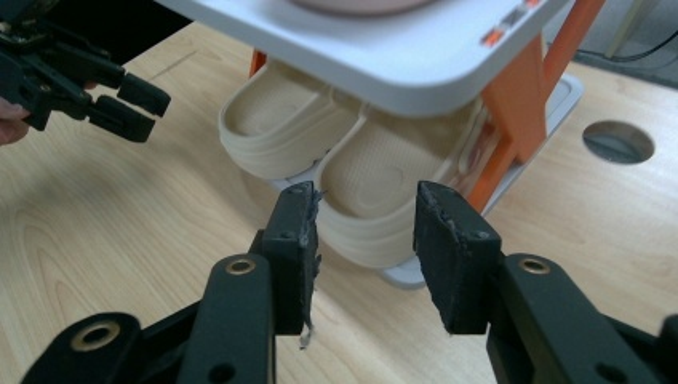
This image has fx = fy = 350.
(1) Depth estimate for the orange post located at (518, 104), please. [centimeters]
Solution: 17.2 cm
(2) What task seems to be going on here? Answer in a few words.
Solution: Handling shoes on a rack
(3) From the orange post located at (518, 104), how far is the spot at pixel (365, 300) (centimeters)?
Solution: 15.6 cm
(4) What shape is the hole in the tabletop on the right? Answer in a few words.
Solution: Round
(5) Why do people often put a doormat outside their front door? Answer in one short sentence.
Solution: It lets people wipe dirt off their soles before going inside.
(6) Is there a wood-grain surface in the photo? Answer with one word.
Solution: Yes
